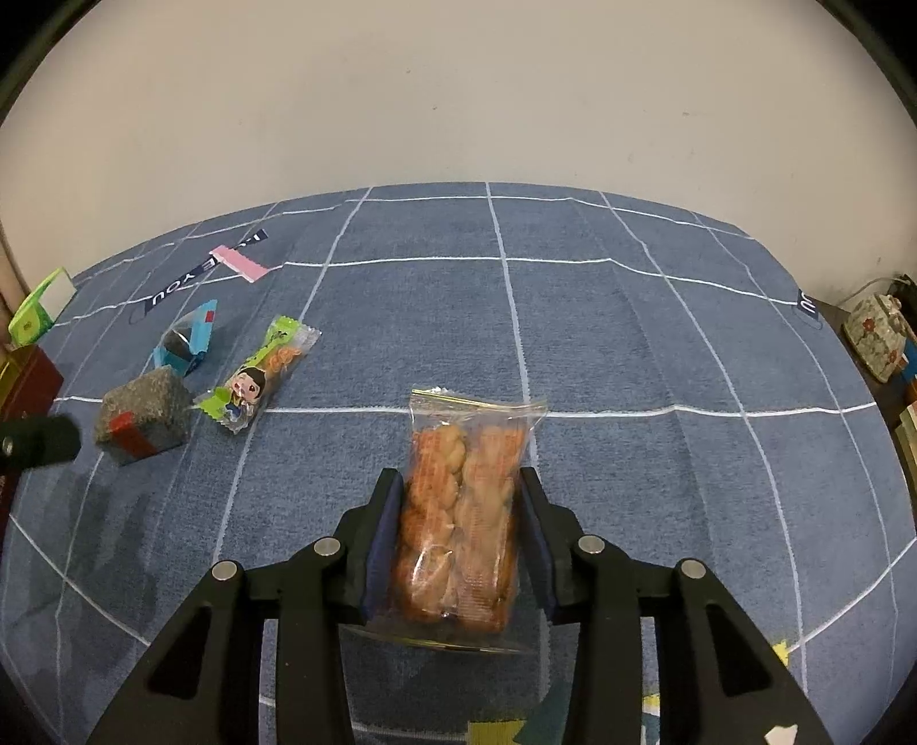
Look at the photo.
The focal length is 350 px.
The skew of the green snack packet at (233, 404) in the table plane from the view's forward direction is 19 degrees.
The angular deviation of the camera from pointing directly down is 41 degrees.
